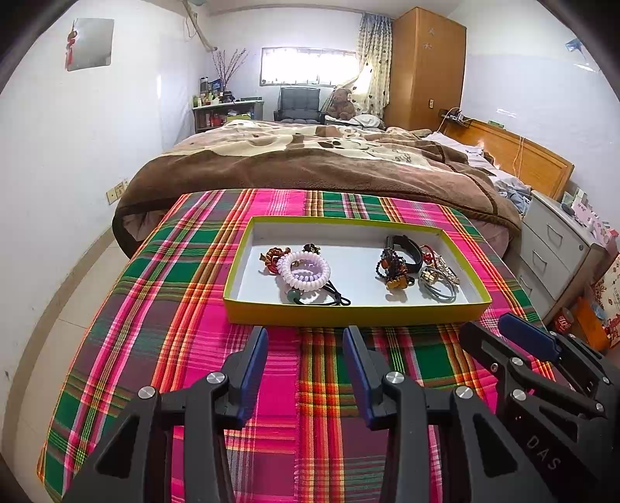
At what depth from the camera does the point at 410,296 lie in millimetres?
249

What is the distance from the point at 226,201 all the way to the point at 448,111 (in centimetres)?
234.0

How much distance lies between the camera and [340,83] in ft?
7.024

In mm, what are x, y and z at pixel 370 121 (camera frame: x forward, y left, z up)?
(2232, -713, 1684)

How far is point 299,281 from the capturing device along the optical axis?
22.8cm

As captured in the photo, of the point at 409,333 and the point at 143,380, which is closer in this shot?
the point at 143,380

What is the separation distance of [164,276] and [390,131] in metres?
1.680

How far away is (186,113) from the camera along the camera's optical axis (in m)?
1.846

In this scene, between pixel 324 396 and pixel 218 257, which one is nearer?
pixel 324 396

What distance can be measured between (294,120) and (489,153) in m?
1.916

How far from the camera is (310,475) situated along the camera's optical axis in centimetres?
11.8

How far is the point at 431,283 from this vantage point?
26.5 centimetres

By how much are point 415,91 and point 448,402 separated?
2.471m

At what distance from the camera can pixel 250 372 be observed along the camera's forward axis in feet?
0.267

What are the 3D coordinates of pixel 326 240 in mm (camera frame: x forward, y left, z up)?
(321, -27, 41)

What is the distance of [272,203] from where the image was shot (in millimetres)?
406

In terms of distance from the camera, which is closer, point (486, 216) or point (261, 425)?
point (261, 425)

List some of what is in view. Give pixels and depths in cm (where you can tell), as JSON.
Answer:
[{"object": "black band", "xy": [407, 247]}, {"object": "pale lilac coil bracelet", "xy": [305, 269]}, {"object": "plaid cloth", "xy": [154, 309], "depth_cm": 21.5}, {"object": "shallow yellow-green tray", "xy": [348, 315], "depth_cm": 20.2}, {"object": "brown blanket", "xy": [310, 170], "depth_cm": 74.3}, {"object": "amber bead bracelet", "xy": [393, 272]}]
